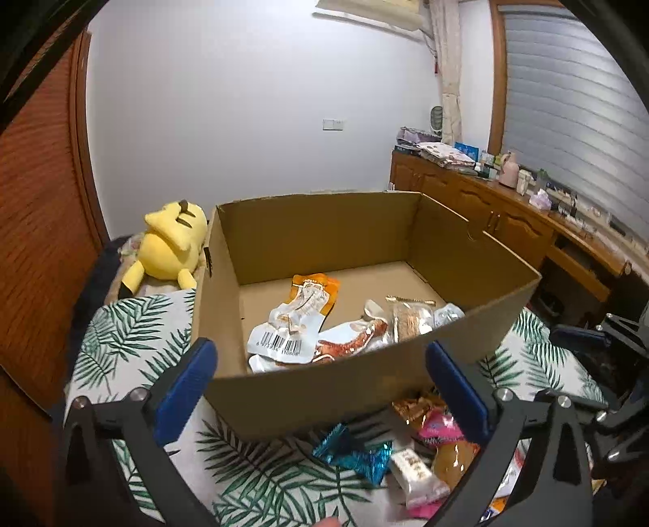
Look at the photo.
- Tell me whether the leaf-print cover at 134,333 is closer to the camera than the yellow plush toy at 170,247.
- Yes
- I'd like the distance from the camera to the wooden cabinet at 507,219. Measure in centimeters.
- ~111.3 centimeters
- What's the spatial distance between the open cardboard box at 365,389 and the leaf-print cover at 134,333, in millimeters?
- ~297 millimeters
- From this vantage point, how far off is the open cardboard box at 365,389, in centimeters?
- ~15.3 centimeters
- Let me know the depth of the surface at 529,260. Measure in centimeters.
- ~100.5 centimeters
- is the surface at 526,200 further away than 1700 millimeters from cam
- No
